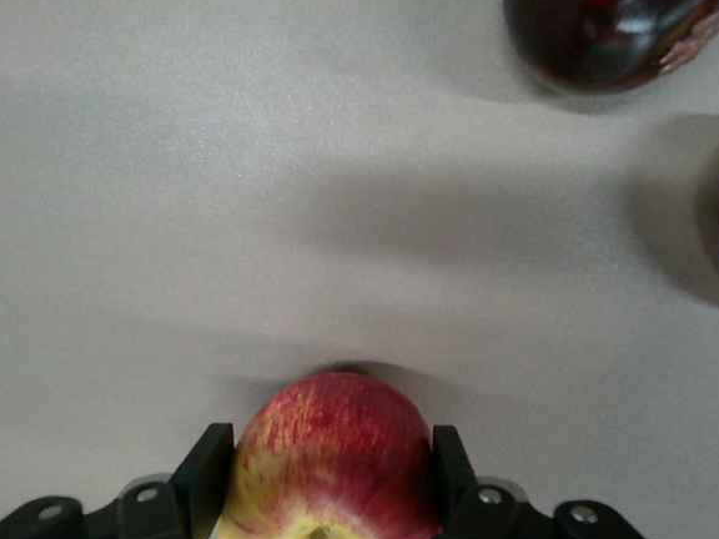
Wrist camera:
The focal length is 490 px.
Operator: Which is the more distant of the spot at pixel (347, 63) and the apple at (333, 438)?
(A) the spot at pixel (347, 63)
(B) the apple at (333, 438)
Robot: A
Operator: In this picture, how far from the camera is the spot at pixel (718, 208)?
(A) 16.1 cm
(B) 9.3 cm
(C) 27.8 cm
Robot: A
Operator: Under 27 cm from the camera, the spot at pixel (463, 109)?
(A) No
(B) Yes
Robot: B
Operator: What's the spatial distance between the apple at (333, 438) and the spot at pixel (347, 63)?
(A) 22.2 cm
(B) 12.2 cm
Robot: B
